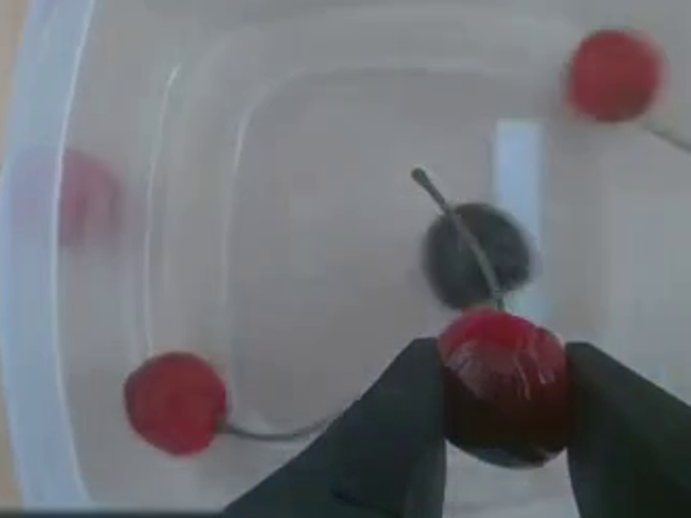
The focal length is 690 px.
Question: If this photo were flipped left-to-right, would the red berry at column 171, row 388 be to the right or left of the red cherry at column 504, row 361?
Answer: Right.

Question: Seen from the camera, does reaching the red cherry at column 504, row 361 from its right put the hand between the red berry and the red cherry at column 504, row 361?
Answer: No.

